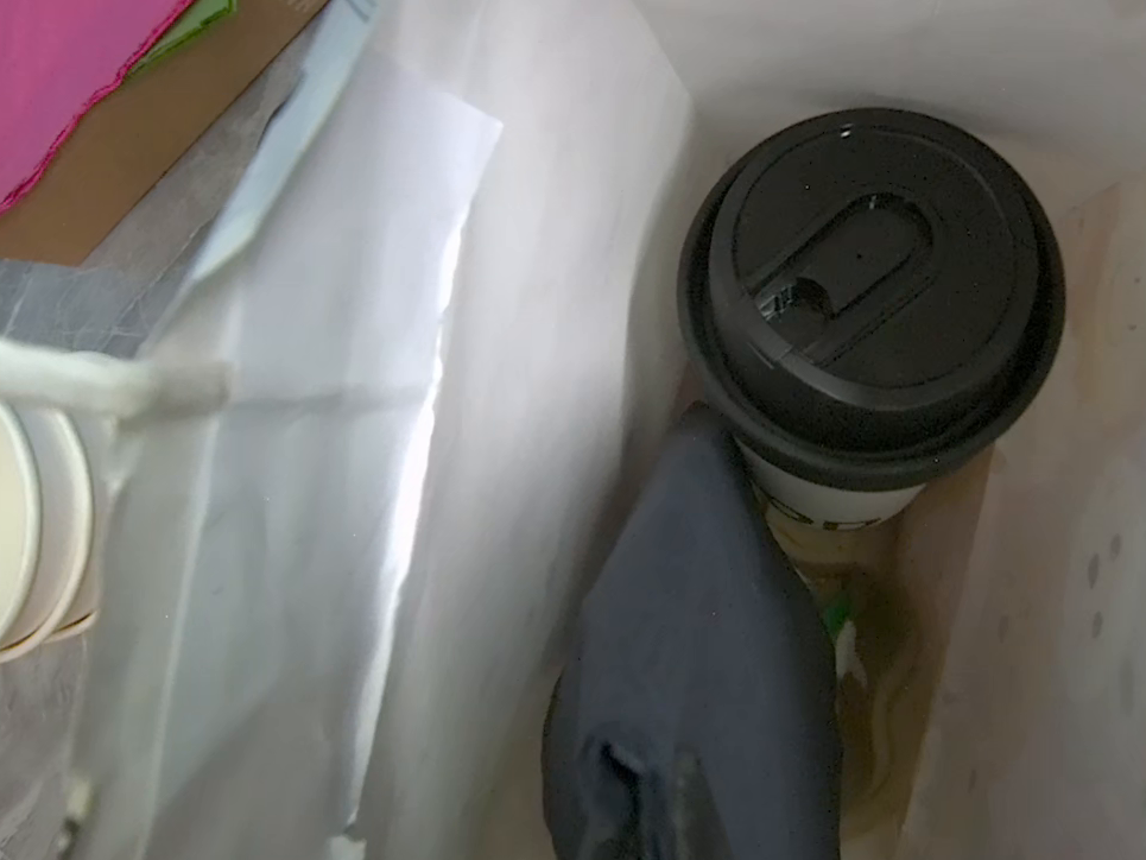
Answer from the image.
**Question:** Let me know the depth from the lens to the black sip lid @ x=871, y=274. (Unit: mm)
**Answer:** I'd say 175 millimeters.

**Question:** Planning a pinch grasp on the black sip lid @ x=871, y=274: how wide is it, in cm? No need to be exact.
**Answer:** Probably around 8 centimeters.

